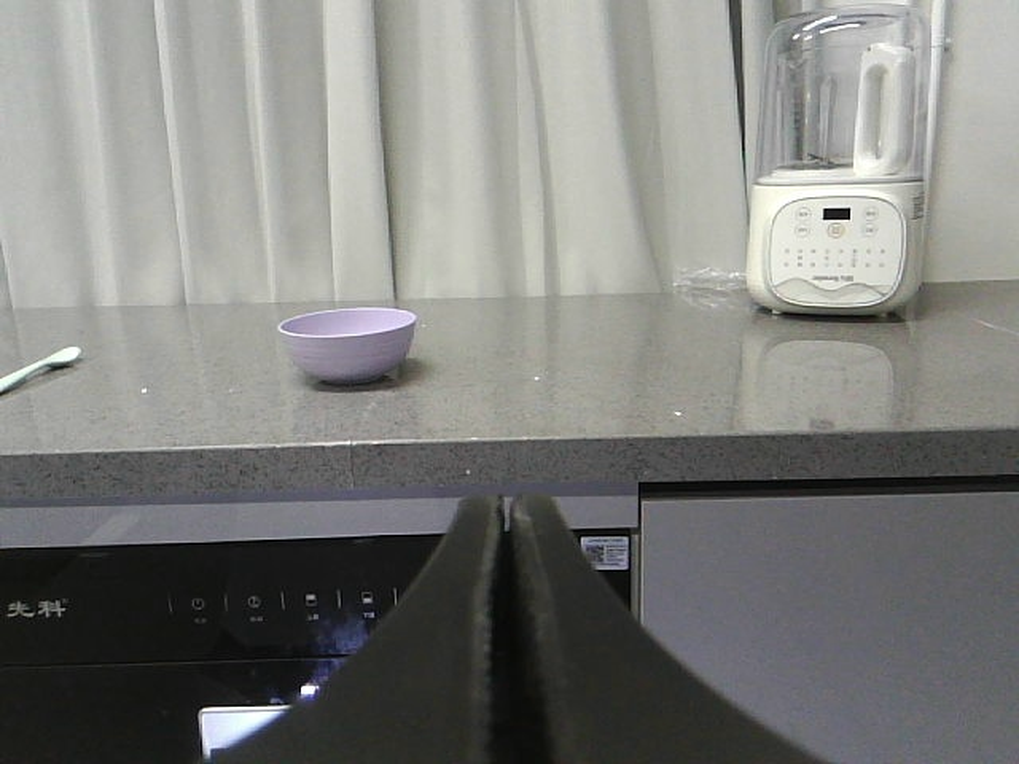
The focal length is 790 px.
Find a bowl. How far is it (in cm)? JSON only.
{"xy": [347, 344], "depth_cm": 72.2}
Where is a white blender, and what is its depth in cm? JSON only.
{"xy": [836, 167], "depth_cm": 99.2}
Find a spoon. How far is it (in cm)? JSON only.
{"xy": [40, 366], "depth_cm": 84.2}
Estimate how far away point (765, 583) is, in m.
0.647
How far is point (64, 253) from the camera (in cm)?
123.7
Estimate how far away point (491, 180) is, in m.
1.197
